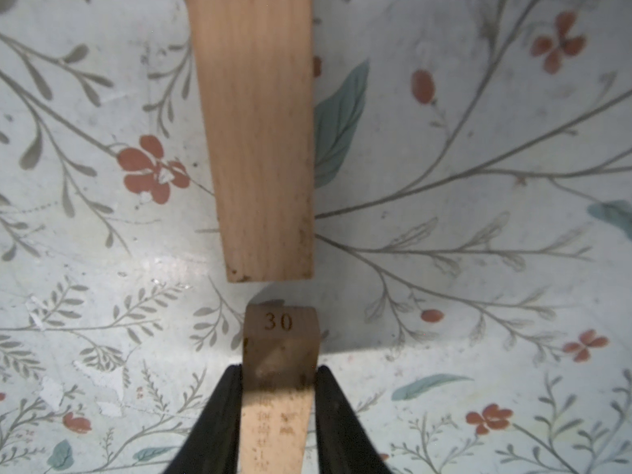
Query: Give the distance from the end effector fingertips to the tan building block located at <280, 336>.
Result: 23 millimeters
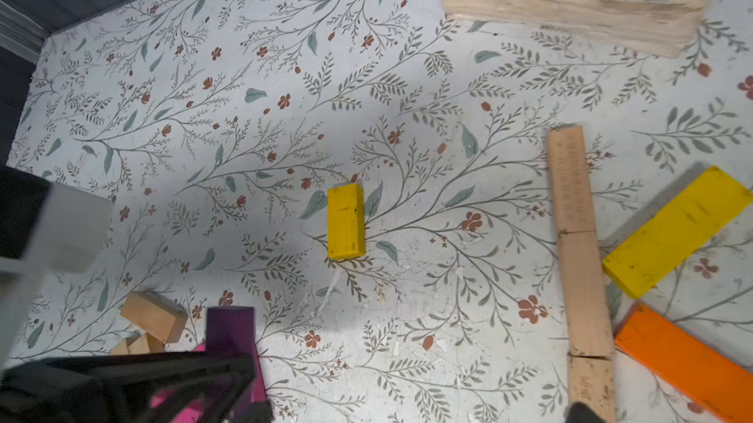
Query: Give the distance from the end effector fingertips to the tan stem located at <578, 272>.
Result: 167 millimeters
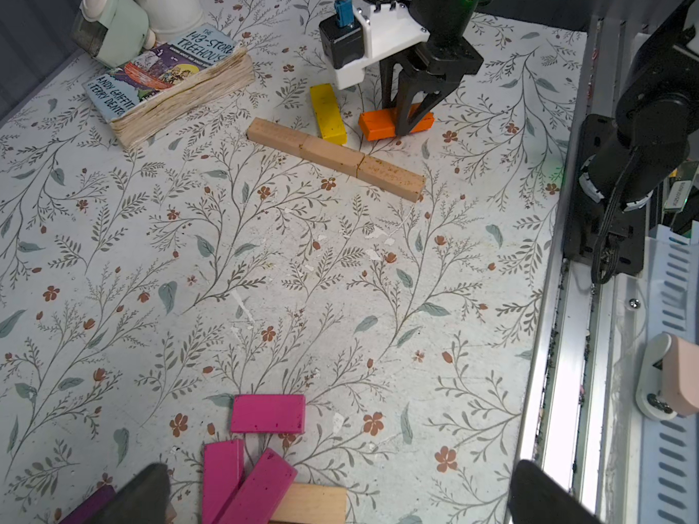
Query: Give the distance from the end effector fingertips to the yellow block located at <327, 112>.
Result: 417 millimeters
